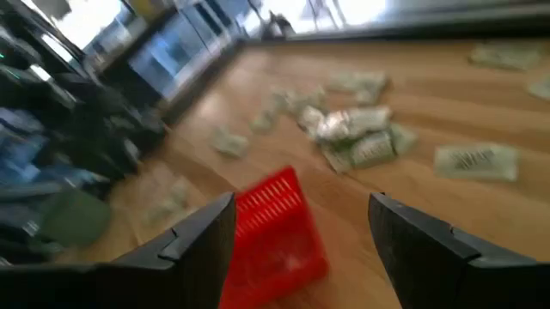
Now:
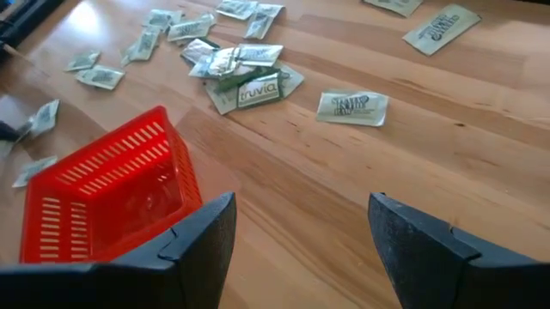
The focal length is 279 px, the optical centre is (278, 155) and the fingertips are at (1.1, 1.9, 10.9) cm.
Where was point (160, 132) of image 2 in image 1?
[286, 188]
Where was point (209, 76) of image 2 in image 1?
[322, 139]
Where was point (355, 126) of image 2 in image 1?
[481, 181]
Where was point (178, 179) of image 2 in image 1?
[302, 232]
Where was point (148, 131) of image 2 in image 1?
[277, 187]
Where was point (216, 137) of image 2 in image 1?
[334, 193]
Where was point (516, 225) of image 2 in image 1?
out of view
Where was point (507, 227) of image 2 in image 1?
out of view
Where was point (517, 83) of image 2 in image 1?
out of view
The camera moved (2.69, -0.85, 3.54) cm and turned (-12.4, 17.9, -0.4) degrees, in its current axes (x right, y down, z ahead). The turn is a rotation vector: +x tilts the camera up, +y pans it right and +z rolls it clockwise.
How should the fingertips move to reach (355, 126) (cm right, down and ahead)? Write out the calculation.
In image 1: (481, 181)
Lens distortion: small, but the point shifts too little to triangulate reliably
Depth ≈ 25.1 cm
Right of the camera = (x - centre x) · depth / focal length = (355 - 278) · 25.1 / 279 = 6.9 cm
Down from the camera = (y - centre y) · depth / focal length = (126 - 155) · 25.1 / 279 = -2.6 cm
From the fingertips = (right, down, depth) - fingertips = (6.9, -2.6, 25.1) - (1.1, 1.9, 10.9) = (5.8, -4.5, 14.2) cm
Between the fingers? no
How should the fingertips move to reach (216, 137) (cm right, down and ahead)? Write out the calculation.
In image 1: (334, 193)
Lens distortion: small
With the camera's turn undone = (334, 193) rotated by (12.4, -17.9, 0.4) degrees = (246, 132)
Parallax in x = 246 - 216 = 30 px
Pixels from centre = 246 - 278 = -32 px
Depth = (focal length · move right - pixels from centre · move ahead) / parallax = (279 · 2.69 - (-32) · 3.54) / 30 = (750.51 - (-113.28)) / 30 = 863.79 / 30 = 28.8 cm
Right of the camera = (x - centre x) · depth / focal length = (216 - 278) · 28.8 / 279 = -6.4 cm
Down from the camera = (y - centre y) · depth / focal length = (137 - 155) · 28.8 / 279 = -1.9 cm
From the fingertips = (right, down, depth) - fingertips = (-6.4, -1.9, 28.8) - (1.1, 1.9, 10.9) = (-7.5, -3.8, 17.9) cm
Between the fingers? no
